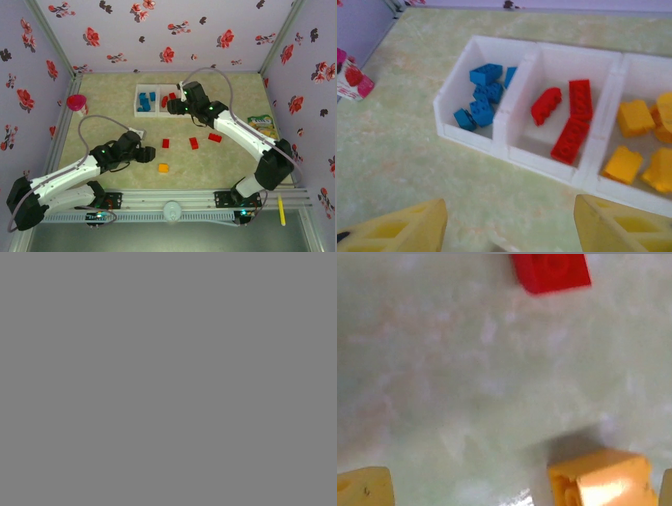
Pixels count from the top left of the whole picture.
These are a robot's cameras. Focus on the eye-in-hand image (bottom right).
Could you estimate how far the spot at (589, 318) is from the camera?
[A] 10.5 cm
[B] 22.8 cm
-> [B] 22.8 cm
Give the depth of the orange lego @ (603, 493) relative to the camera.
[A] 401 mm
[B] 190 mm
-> [B] 190 mm
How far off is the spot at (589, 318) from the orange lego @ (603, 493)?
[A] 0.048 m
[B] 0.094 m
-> [B] 0.094 m
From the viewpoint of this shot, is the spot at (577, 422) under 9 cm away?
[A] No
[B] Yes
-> [A] No
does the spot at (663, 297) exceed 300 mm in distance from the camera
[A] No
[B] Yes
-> [A] No
